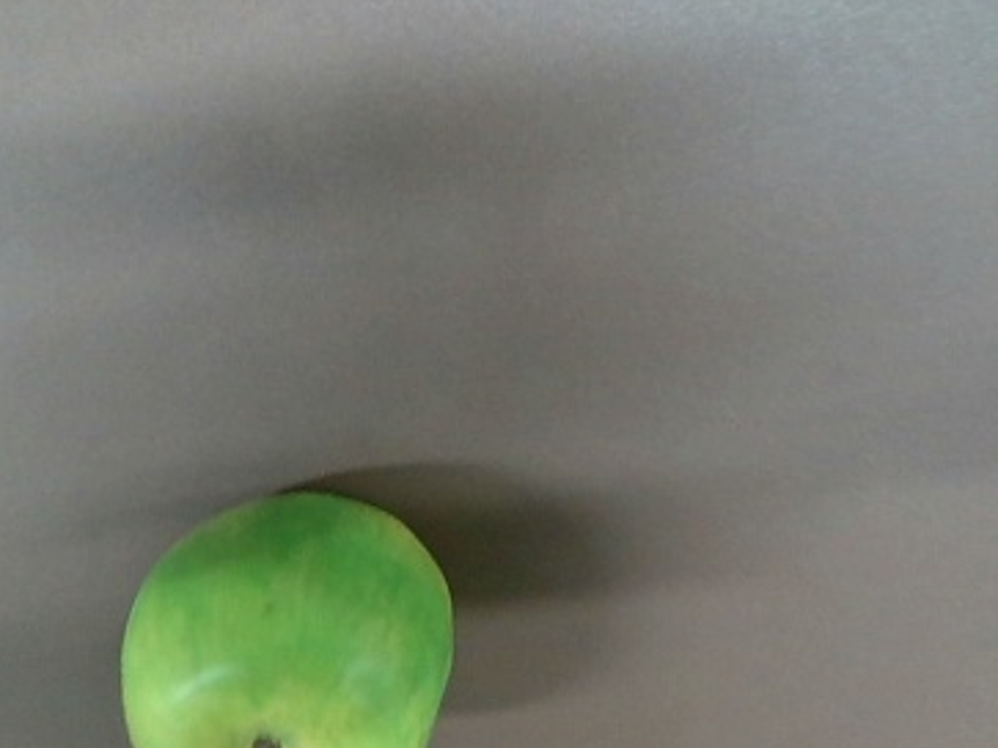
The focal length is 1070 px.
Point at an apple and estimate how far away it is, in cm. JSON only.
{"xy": [292, 631], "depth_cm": 23.1}
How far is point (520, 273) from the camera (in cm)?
25.9
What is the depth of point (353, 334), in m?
0.269
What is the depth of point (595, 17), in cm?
23.7
